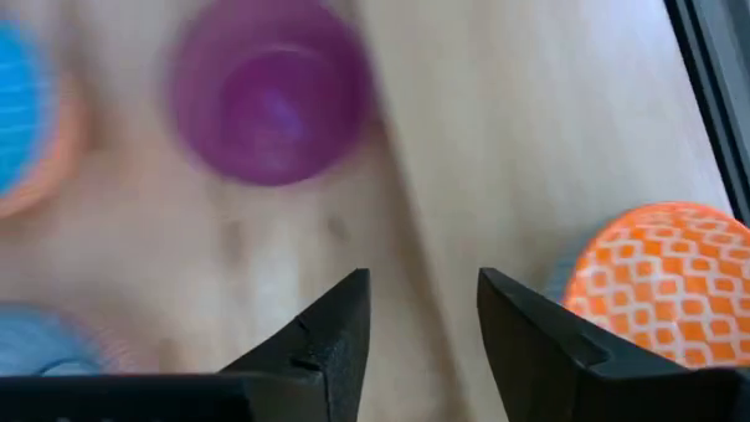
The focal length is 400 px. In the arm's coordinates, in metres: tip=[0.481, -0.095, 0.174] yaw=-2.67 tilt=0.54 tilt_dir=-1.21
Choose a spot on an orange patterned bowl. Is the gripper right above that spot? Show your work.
Orange patterned bowl: pixel (679, 284)
Spot straight below the gripper: (397, 294)
Error right in the picture ~ 0.121 m
Error up in the picture ~ 0.004 m
Picture right, in the arm's axes = (cos(yaw), sin(yaw)) = (cos(-2.67), sin(-2.67)) = (-0.891, -0.454)
Picture up, in the arm's axes = (-sin(yaw), cos(yaw)) = (0.454, -0.891)
Move = error right * picture right + error up * picture up = 0.121 * (-0.891, -0.454) + 0.004 * (0.454, -0.891) = (-0.106, -0.058) m
New position = tip + move = (0.481, -0.095) + (-0.106, -0.058) = (0.375, -0.153) m
Length of the move = sqrt((-0.106)**2 + (-0.058)**2) = 0.121 m
Lined up (within 0.02 m)? 0.121 >= 0.02, so no
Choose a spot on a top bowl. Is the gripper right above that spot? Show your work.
Top bowl: pixel (271, 73)
Spot straight below the gripper: (397, 294)
Error right in the picture ~ -0.087 m
Error up in the picture ~ 0.148 m
Picture right, in the arm's axes = (cos(yaw), sin(yaw)) = (cos(-2.67), sin(-2.67)) = (-0.891, -0.454)
Picture up, in the arm's axes = (-sin(yaw), cos(yaw)) = (0.454, -0.891)
Move = error right * picture right + error up * picture up = -0.087 * (-0.891, -0.454) + 0.148 * (0.454, -0.891) = (0.145, -0.092) m
New position = tip + move = (0.481, -0.095) + (0.145, -0.092) = (0.626, -0.187) m
Length of the move = sqrt(0.145**2 + (-0.092)**2) = 0.172 m
Lined up (within 0.02 m)? 0.172 >= 0.02, so no
